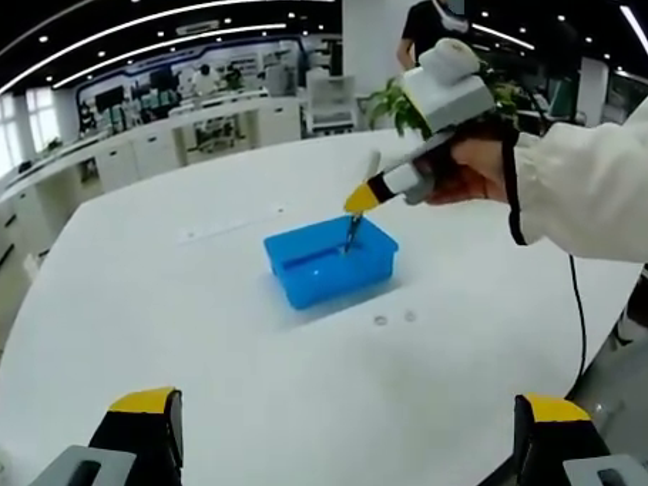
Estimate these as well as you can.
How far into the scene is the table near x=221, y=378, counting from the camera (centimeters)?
Depth: 30.5 centimeters.
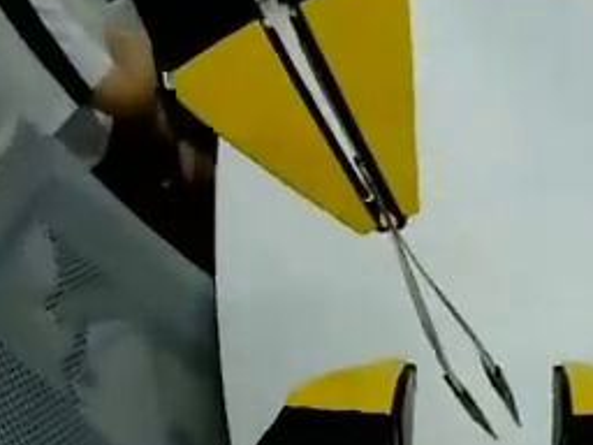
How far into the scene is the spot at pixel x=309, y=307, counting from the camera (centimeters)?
Depth: 31.7 centimeters.
